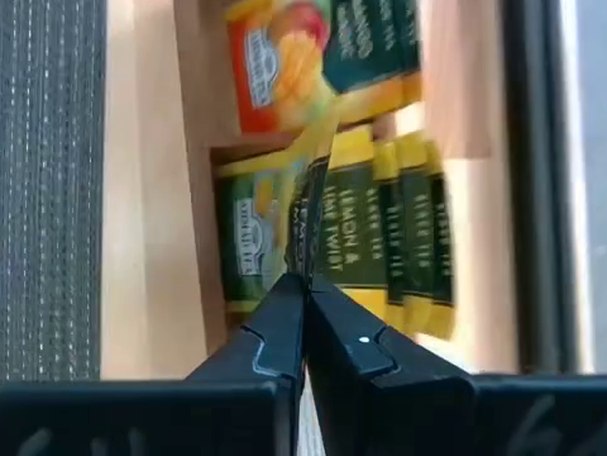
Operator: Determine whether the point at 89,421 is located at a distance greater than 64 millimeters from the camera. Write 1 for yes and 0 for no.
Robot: 0
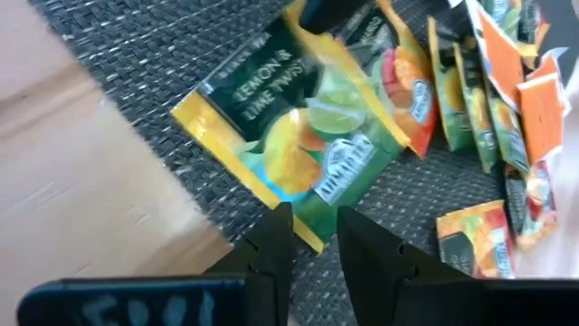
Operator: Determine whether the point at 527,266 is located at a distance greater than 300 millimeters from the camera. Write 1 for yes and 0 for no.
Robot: 0
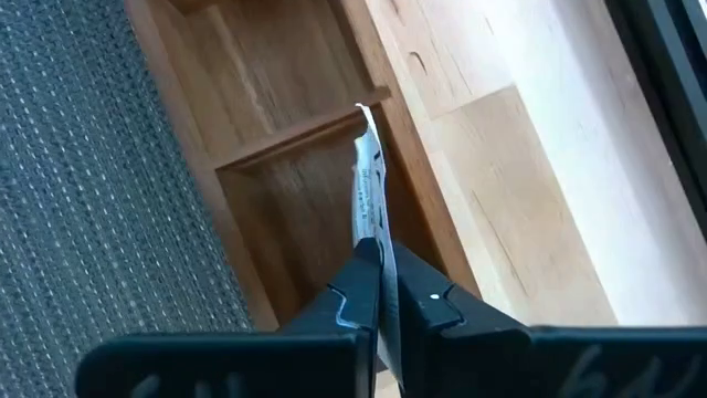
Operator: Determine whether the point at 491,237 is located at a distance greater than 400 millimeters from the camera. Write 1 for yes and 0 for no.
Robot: 0
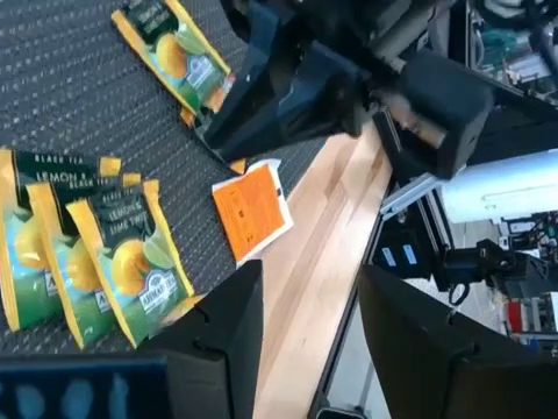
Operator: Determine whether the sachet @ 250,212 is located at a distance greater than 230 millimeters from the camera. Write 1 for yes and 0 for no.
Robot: 1
